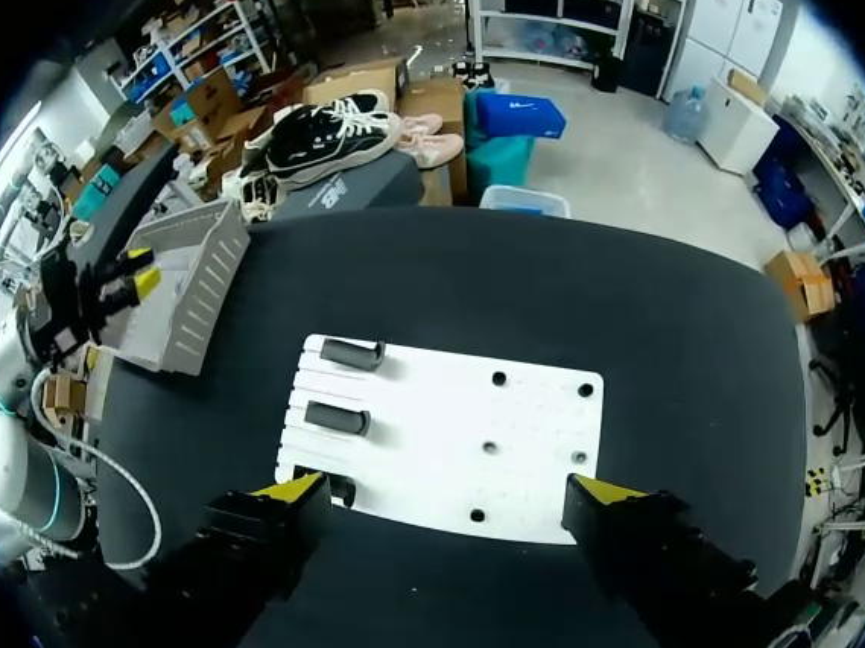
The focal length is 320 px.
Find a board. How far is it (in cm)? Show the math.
Position in the image: (458, 435)
Opposite edges: (428, 527), (452, 353)
Span in the image = √((452 - 428)² + (527 - 353)²) = 176 px
True span ≈ 15.9 cm
Distance from the camera = focal length × true span / span in the image = 320 × 15.9 / 176 = 28.9 cm
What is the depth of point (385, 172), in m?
0.567
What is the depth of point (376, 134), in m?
0.530
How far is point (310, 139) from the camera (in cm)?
49.3
